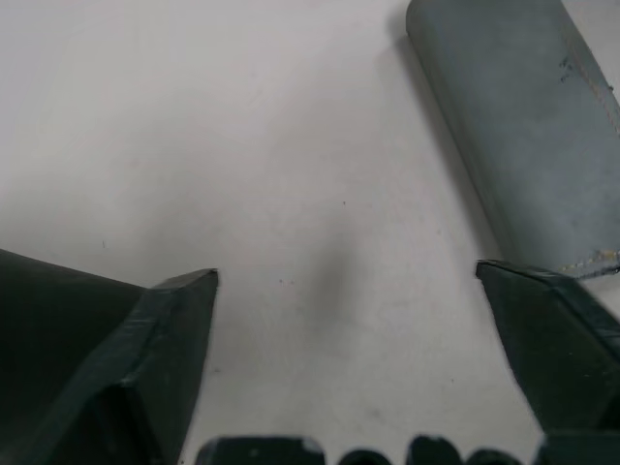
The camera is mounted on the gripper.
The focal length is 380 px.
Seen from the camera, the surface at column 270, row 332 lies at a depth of 17.5 centimeters.
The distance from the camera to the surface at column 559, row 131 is 15.8 centimeters.
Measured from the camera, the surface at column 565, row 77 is 16.0 centimeters away.
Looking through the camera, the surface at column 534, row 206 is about 15.4 centimeters away.
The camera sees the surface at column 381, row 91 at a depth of 18.9 centimeters.
